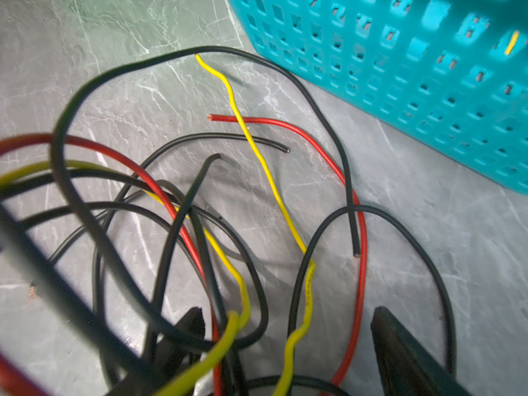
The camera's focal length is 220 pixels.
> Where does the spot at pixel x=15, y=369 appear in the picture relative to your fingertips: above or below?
In the picture, the spot at pixel x=15, y=369 is below the fingertips.
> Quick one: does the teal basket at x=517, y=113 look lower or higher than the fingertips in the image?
The teal basket at x=517, y=113 is higher in the image.
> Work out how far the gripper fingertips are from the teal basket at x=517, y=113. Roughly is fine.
Close to 112 millimeters.
